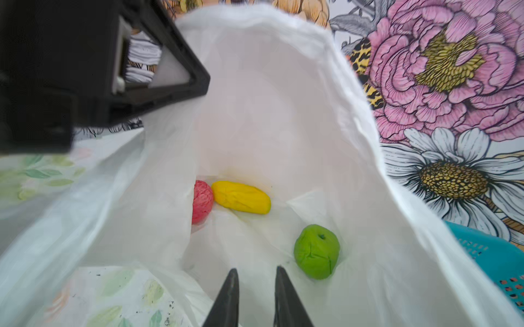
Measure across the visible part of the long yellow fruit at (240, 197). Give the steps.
Real size: about 4.8 cm
Edge pixels: (238, 210), (243, 184)
Size in the image = sqrt((243 - 238)^2 + (210 - 184)^2) = 26 px
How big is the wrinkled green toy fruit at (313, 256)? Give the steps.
Real size: about 7.6 cm
Edge pixels: (305, 273), (327, 229)
Size in the image = sqrt((327 - 305)^2 + (273 - 229)^2) = 49 px
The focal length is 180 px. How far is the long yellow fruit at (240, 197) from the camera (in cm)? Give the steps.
Depth = focal length * real size / size in the image = 180 * 4.8 / 26 = 33.2 cm
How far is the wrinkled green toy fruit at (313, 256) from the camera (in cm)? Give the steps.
Depth = focal length * real size / size in the image = 180 * 7.6 / 49 = 27.9 cm
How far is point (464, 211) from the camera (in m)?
0.400
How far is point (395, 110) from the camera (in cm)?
43.1
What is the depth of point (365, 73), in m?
0.449
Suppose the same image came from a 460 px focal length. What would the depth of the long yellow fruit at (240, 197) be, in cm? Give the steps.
Depth = focal length * real size / size in the image = 460 * 4.8 / 26 = 84.9 cm
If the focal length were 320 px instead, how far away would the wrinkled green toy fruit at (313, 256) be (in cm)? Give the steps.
Depth = focal length * real size / size in the image = 320 * 7.6 / 49 = 49.6 cm
